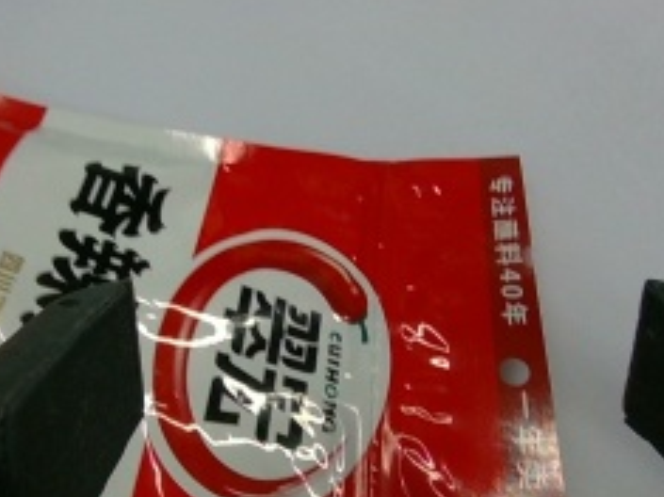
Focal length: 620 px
depth to the spot at 577,100: 0.252 m
depth to the spot at 66,159: 0.186 m
depth to the spot at 481,207: 0.196 m
depth to the spot at 4,297: 0.155 m
depth to the spot at 207,439: 0.150 m
depth to the spot at 484,227: 0.192 m
Euclidean distance the spot at 577,100 to the spot at 4,297: 0.220 m
